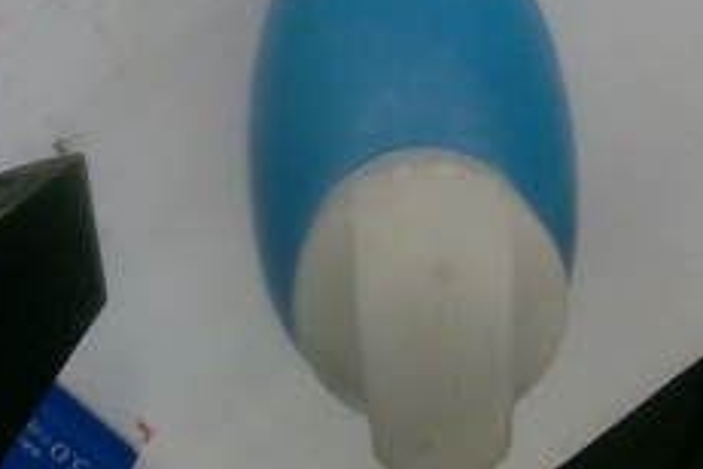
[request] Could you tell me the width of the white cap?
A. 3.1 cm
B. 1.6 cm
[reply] A
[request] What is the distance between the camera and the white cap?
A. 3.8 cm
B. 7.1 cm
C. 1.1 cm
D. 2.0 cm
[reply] B
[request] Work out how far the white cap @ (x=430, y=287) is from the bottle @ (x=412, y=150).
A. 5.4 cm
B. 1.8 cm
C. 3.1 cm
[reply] B
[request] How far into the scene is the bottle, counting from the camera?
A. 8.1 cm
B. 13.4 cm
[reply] A
